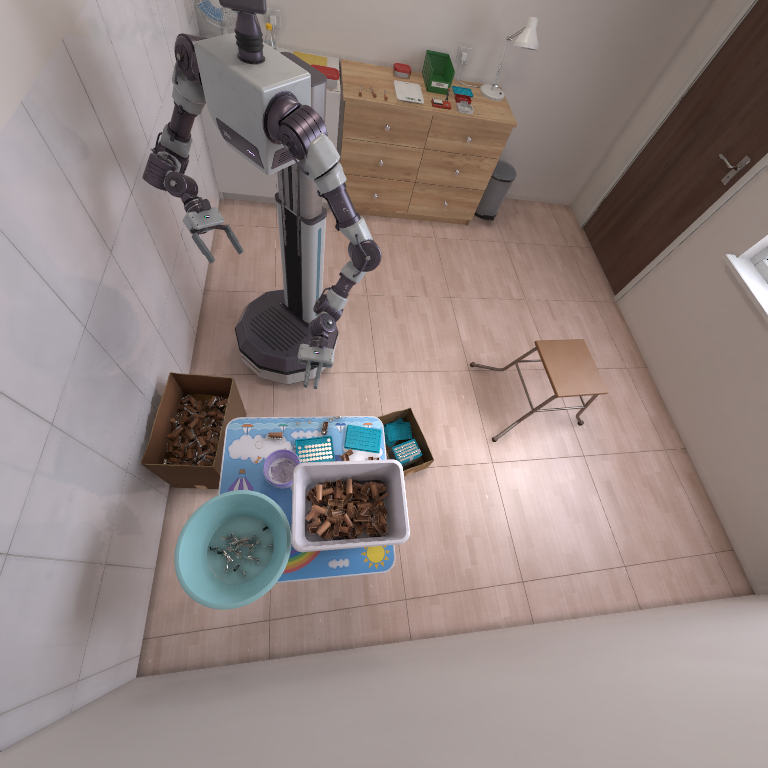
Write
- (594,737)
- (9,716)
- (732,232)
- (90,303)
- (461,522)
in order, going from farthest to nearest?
(732,232), (461,522), (90,303), (9,716), (594,737)

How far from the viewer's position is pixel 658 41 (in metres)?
2.41

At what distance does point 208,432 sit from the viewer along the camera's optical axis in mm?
1651

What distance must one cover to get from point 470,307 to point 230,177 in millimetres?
1868

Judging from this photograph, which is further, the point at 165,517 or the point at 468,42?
the point at 468,42

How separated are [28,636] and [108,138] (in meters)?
1.43

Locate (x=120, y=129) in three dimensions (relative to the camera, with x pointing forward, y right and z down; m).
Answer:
(1.282, -0.906, -0.875)

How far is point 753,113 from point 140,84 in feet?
10.00

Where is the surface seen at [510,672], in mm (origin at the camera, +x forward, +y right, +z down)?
(1012, 344, 784)

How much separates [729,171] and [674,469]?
5.845ft

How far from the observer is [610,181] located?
9.846 ft

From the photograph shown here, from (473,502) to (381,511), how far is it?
87.9 centimetres

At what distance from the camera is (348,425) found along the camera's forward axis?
1409 mm

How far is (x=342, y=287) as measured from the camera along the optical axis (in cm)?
123.1

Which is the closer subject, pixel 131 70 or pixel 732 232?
pixel 131 70

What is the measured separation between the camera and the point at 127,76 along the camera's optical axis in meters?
1.33

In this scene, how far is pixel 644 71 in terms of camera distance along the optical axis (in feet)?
8.38

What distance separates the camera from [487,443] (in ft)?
7.09

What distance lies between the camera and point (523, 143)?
292.1 centimetres

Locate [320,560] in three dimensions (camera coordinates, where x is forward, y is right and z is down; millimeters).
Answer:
(1188, -202, 563)

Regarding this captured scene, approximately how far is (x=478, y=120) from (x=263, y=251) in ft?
5.26

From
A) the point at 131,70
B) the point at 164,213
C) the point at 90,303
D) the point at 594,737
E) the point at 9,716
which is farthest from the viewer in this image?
the point at 164,213

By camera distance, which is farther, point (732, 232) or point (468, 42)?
point (468, 42)
